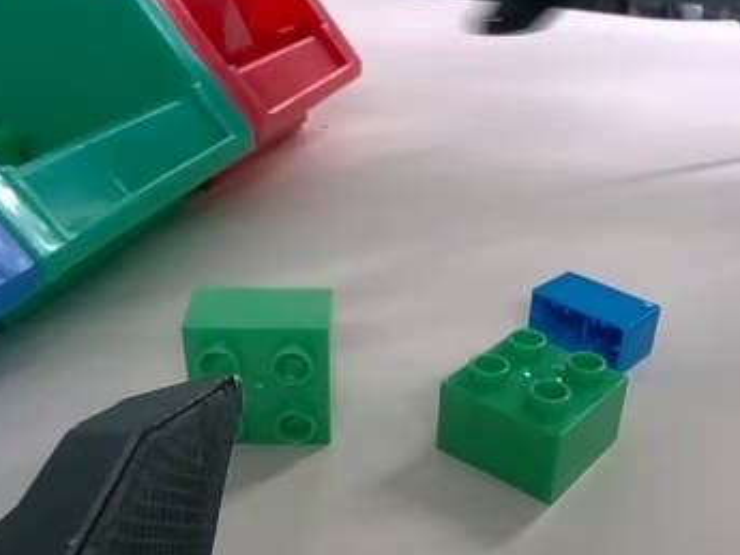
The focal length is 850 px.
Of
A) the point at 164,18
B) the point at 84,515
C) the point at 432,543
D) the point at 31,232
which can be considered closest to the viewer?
the point at 84,515

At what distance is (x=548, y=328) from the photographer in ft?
0.788

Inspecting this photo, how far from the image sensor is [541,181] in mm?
365

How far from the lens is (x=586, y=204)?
342mm

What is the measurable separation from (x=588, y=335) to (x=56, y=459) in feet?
0.590

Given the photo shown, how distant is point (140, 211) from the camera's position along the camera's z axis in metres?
0.256

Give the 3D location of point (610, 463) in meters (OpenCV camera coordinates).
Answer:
(0.057, 0.044, 0.193)

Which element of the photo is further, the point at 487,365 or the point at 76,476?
the point at 487,365

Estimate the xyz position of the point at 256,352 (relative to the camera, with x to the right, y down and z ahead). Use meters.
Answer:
(-0.025, 0.017, 0.189)

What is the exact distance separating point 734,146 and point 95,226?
31.6 cm

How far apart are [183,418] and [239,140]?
0.237m

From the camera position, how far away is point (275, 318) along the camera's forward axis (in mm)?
190

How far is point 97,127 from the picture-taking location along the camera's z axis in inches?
12.93

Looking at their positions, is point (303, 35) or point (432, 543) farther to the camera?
point (303, 35)

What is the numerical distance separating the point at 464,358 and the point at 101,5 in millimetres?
180

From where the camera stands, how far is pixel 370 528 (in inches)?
6.90

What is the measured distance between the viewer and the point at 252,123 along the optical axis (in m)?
0.323

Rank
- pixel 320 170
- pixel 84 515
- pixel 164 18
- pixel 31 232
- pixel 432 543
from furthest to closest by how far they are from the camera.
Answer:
pixel 320 170 → pixel 164 18 → pixel 31 232 → pixel 432 543 → pixel 84 515

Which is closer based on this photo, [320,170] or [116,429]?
[116,429]

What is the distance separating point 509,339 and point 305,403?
0.164 ft

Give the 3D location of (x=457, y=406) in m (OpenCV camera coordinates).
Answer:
(0.020, 0.029, 0.190)

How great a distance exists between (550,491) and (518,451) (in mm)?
11

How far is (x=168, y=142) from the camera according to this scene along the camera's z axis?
0.282 metres
